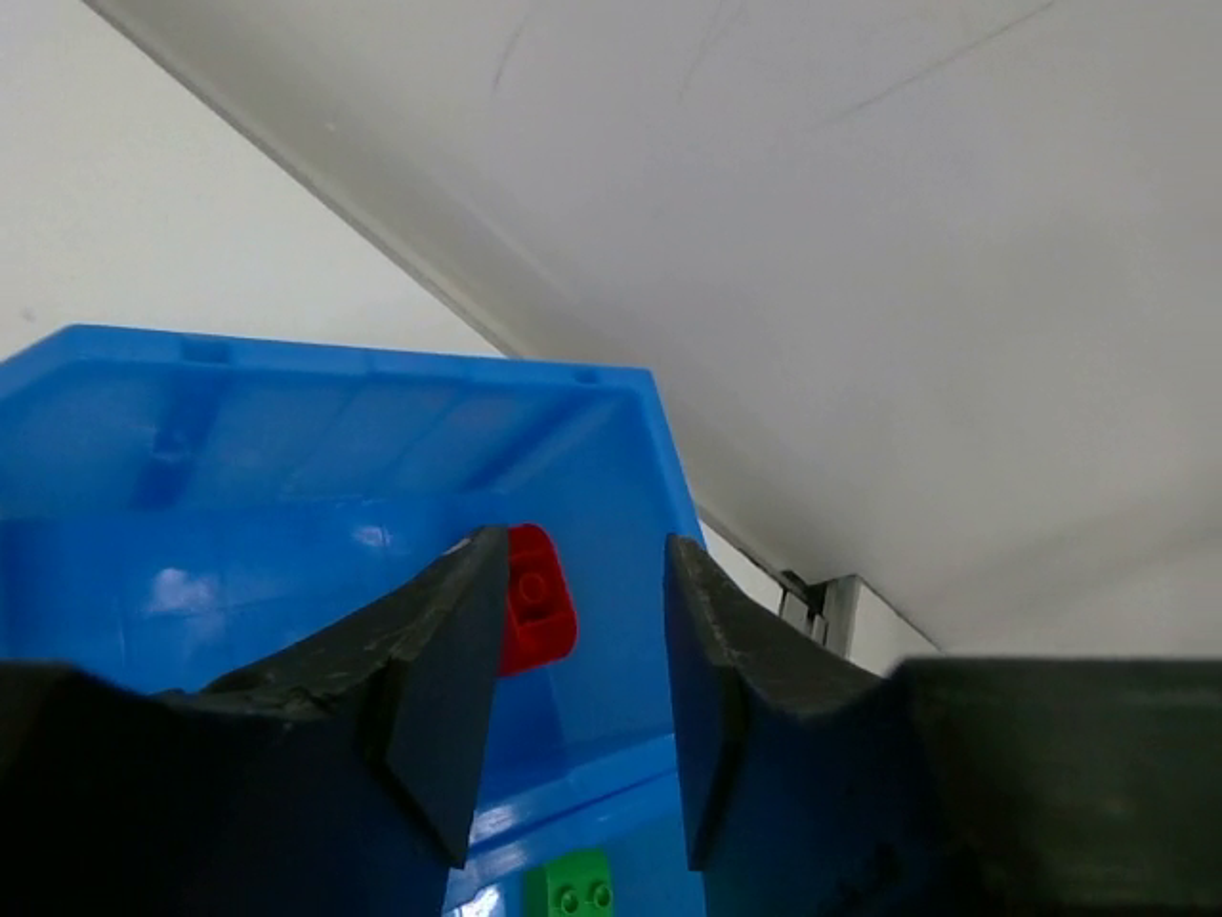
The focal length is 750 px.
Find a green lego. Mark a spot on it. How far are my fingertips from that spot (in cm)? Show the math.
Where the fingertips would meet: at (580, 549), depth ≈ 14.9 cm
Green lego: at (569, 887), depth ≈ 30.2 cm
Ahead = object depth - fingertip depth = 30.2 - 14.9 = 15.3 cm
Right of the fingertips ≈ -1.1 cm
Down from the fingertips ≈ 15.5 cm
Straight-line distance = sqrt(ahead^2 + right^2 + down^2) = sqrt(15.3^2 + (-1.1)^2 + 15.5^2) = 21.8 cm
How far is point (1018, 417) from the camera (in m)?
0.40
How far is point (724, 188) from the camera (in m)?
0.36
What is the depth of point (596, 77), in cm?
34.8
